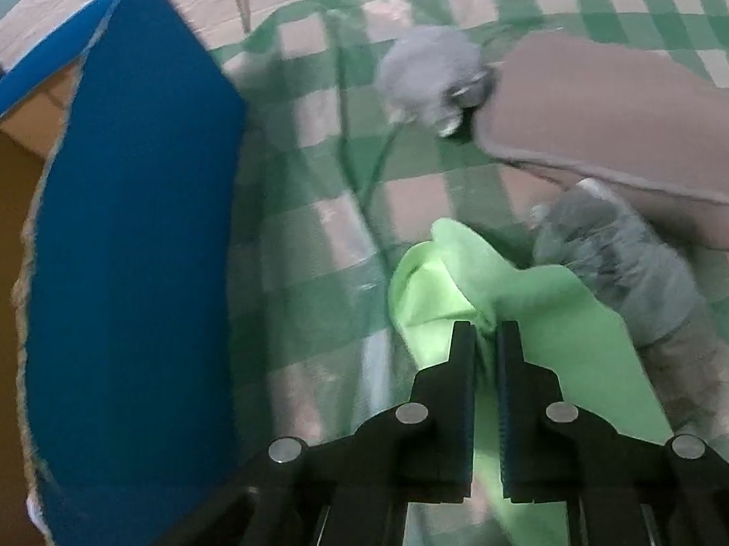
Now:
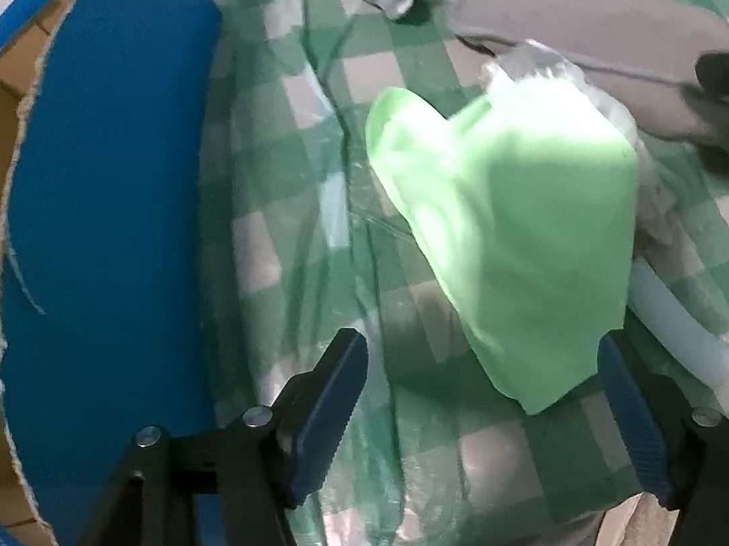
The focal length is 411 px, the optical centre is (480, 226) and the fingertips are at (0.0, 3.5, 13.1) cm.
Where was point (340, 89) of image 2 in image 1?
[382, 222]
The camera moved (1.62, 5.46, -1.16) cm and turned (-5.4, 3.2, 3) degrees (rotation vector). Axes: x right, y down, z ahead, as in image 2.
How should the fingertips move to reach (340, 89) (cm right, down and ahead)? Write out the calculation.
Same point in image 1: (382, 222)
Lens distortion: too large to triangulate
Depth ≈ 19.9 cm
Right of the camera ≈ -7.4 cm
Down from the camera ≈ -7.2 cm
Offset = (right, down, depth) − fingertips = (-7.4, -7.2, 19.9) − (0.0, 3.5, 13.1) = (-7.4, -10.7, 6.8) cm
Is that point where the fingertips would close? no
